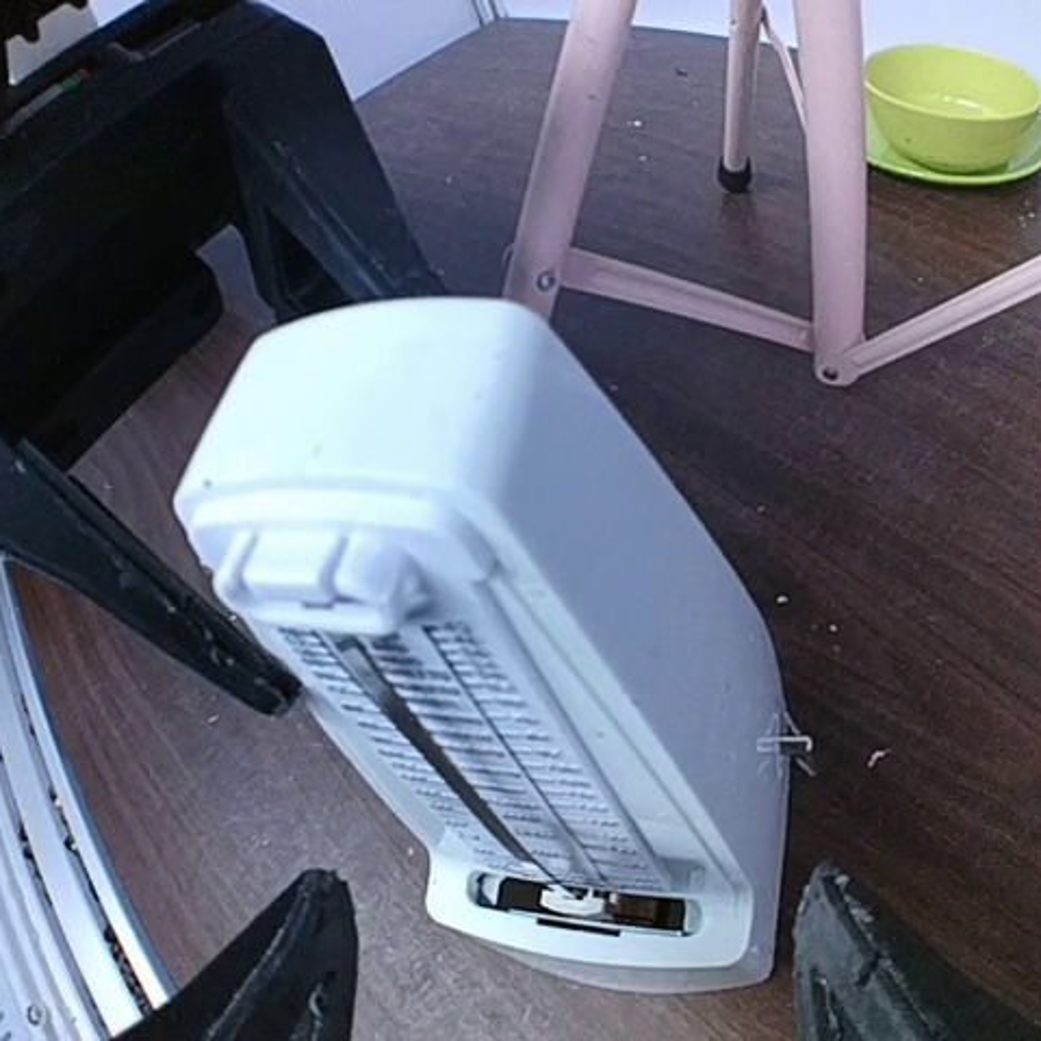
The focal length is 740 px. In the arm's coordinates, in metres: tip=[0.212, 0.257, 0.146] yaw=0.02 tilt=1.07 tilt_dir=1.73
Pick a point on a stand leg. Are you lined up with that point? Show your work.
Stand leg: at (599, 27)
Spot straight below the gripper: (648, 938)
Gap right in the picture ≈ 0.024 m, ignoring height (the point only appears left of the landing spot because of the viewpoint)
Gap up in the picture ≈ 0.151 m
Picture right, in the arm's axes = (cos(yaw), sin(yaw)) = (cos(0.02), sin(0.02)) = (1.000, 0.020)
Picture up, in the arm's axes = (-sin(yaw), cos(yaw)) = (-0.020, 1.000)
Move = gap right × picture right + gap up × picture up = 0.024 × (1.000, 0.020) + 0.151 × (-0.020, 1.000) = (0.021, 0.151) m
New position = tip + move = (0.212, 0.257) + (0.021, 0.151) = (0.233, 0.408) m
Distance to move = √(0.021² + 0.151²) = 0.152 m
Lined up (within 0.02 m)? 0.152 ≥ 0.02, so no
